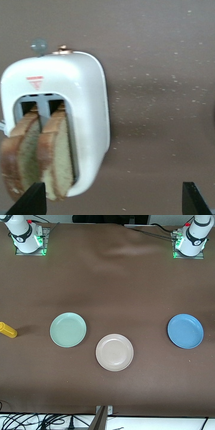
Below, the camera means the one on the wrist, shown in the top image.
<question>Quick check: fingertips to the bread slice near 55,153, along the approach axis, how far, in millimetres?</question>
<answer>Roughly 117 mm ahead of the tips.</answer>
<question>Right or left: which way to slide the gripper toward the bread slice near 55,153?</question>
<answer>Left.</answer>
